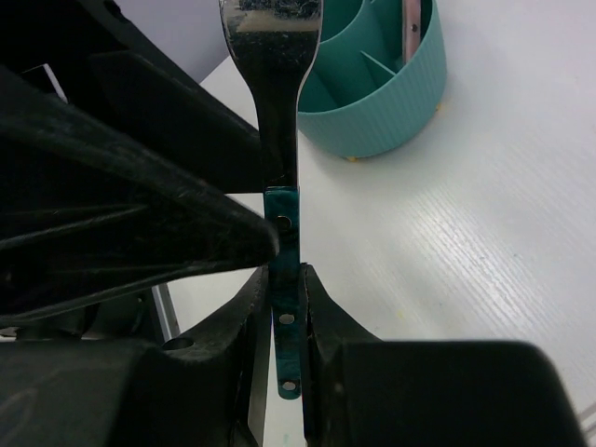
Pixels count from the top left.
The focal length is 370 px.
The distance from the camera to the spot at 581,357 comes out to 8.9 inches.
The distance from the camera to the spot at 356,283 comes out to 12.3 inches.
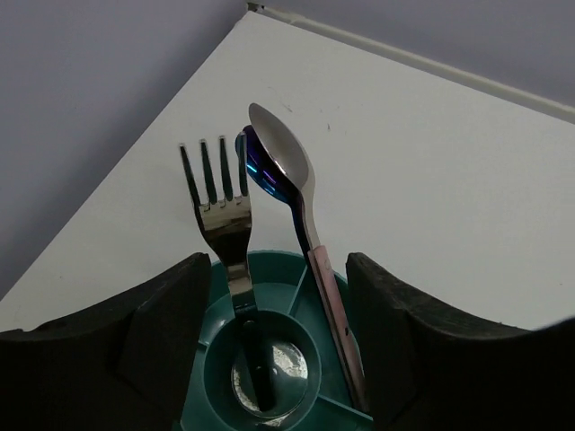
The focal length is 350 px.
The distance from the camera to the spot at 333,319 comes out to 8.5 inches.
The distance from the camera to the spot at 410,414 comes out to 3.0 inches.
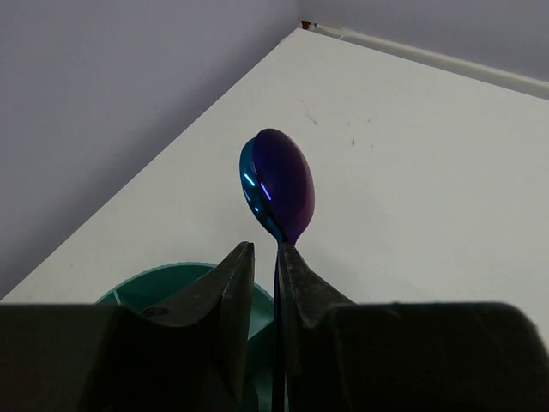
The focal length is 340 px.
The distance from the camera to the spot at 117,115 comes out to 14.2 inches.
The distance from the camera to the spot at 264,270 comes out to 11.0 inches.
